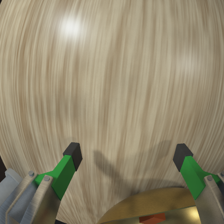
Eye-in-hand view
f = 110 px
1. Please report the distance between the lens and the block at 152,219. Round it.
12 cm
2. Please report the distance between the lens and the bowl at 155,206. Round it.
8 cm
3. Please report the distance between the lens and pixel 220,106. Round it.
9 cm
4. Please report the distance between the lens and pixel 22,166. Round it.
18 cm
